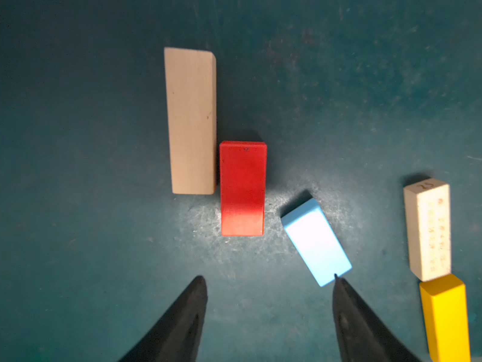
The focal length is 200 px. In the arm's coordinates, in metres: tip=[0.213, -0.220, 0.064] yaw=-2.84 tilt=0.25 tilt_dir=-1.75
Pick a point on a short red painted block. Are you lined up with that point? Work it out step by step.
Short red painted block: pixel (242, 188)
Where the gripper would land: (260, 232)
Gap right in the image ≈ -0.012 m
Gap up in the image ≈ 0.037 m
Image right, in the arm's axes = (cos(yaw), sin(yaw)) = (cos(-2.84), sin(-2.84)) = (-0.955, -0.297)
Image up, in the arm's axes = (-sin(yaw), cos(yaw)) = (0.297, -0.955)
Move = gap right · image right + gap up · image up = -0.012 · (-0.955, -0.297) + 0.037 · (0.297, -0.955) = (0.022, -0.032) m
Goal = tip + move = (0.213, -0.220) + (0.022, -0.032) = (0.235, -0.252) m
Length of the move = √(0.022² + (-0.032)²) = 0.039 m
Lined up (within 0.02 m)? 0.039 ≥ 0.02, so no
